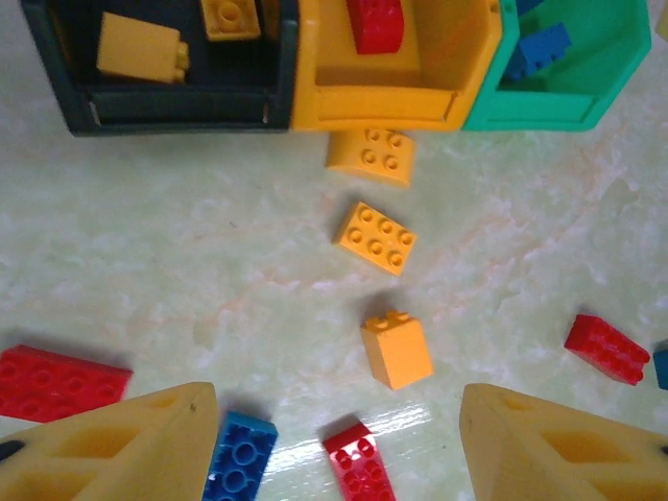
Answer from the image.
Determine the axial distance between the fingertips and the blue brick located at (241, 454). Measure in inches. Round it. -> 3 in
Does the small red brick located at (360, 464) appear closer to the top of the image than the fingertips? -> No
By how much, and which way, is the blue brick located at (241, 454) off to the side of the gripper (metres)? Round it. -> Left 0.06 m
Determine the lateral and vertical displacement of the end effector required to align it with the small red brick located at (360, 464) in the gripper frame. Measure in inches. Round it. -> Right 1 in / down 7 in
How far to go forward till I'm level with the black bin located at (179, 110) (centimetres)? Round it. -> 17 cm
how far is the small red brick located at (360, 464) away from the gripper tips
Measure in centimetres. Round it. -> 21 cm
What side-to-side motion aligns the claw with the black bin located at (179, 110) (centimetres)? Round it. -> Left 9 cm
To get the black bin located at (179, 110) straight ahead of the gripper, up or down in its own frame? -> Up
